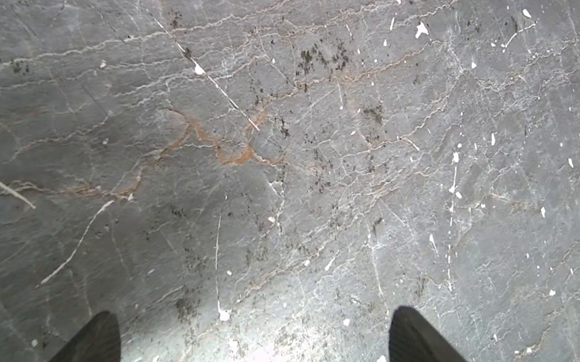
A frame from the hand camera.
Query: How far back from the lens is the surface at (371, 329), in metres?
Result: 0.181 metres
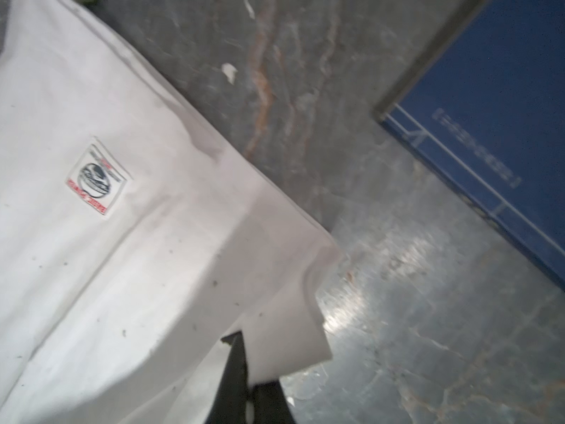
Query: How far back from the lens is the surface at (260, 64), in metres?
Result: 0.138 metres
